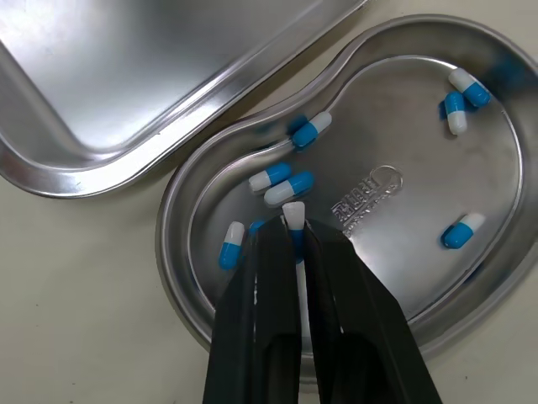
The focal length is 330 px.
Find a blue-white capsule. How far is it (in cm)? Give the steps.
Location: (230, 252)
Endpoints: (224, 269), (240, 223)
Size in the image = sqrt((240 - 224)**2 + (269 - 223)**2) = 49 px
True size ~ 2.1 cm
Depth = focal length * true size / size in the image = 330 * 2.1 / 49 = 14.1 cm
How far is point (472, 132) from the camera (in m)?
0.157
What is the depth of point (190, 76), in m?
0.171
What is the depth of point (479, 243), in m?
0.147
